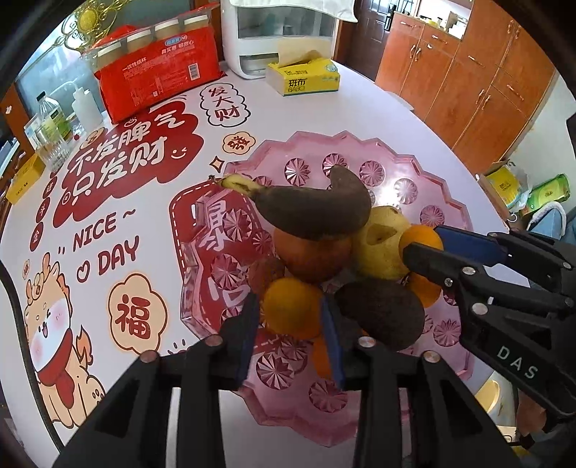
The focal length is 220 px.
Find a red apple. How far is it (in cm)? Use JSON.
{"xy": [313, 252], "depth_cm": 16.2}
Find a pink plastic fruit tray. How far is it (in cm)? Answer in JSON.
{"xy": [414, 180], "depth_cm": 20.8}
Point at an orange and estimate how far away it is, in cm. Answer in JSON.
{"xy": [292, 308], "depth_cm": 10.7}
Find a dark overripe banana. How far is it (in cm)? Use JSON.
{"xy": [317, 212], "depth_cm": 12.8}
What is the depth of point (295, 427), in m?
0.10
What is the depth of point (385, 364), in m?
0.06
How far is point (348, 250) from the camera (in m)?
0.18
